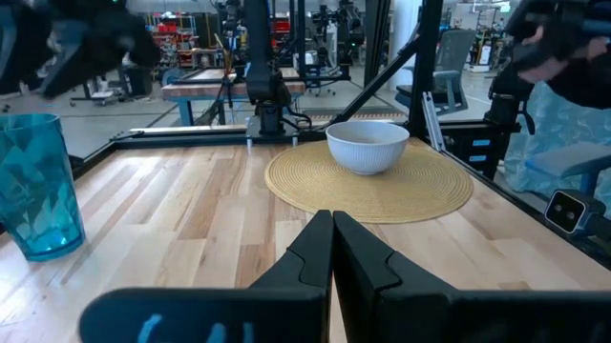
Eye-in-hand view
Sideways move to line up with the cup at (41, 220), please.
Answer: left: 320 mm
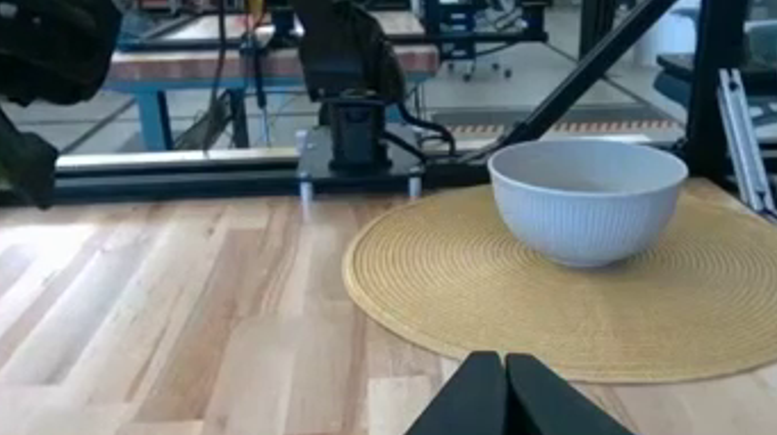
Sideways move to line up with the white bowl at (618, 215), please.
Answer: right: 111 mm
